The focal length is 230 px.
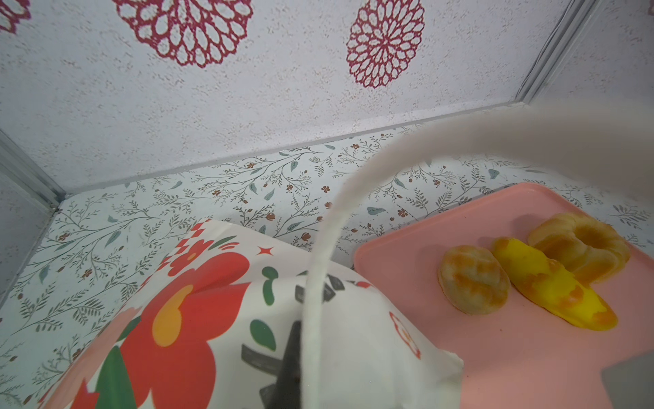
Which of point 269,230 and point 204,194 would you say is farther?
point 204,194

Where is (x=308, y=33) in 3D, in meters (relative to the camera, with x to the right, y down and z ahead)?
(0.002, -0.296, 0.429)

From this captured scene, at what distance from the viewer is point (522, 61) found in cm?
59.1

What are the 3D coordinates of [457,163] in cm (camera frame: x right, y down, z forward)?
(31.2, -7.7, 47.5)

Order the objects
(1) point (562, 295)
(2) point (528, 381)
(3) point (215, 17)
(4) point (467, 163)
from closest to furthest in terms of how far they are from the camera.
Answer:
(2) point (528, 381)
(1) point (562, 295)
(3) point (215, 17)
(4) point (467, 163)

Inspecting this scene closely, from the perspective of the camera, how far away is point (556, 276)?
10.75 inches

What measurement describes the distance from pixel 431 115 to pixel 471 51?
0.481 ft

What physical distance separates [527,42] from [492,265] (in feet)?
1.983

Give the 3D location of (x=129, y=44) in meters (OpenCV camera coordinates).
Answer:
(-0.287, -0.240, 0.371)

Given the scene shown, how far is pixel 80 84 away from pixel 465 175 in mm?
710

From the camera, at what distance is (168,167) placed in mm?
522

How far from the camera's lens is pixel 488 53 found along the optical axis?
1.802 feet

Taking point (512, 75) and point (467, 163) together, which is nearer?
point (467, 163)

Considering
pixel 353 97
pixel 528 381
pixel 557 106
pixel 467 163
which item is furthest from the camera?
pixel 557 106

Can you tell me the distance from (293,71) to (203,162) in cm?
27.5

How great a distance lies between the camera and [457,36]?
0.505 meters

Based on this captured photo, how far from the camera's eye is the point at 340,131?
579 mm

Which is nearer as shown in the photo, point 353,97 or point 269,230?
point 269,230

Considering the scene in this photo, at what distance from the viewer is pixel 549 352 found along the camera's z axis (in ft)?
0.846

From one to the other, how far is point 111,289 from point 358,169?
0.452 metres

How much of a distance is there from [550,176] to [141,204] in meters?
0.782

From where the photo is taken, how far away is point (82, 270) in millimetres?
353

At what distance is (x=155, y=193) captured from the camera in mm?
455
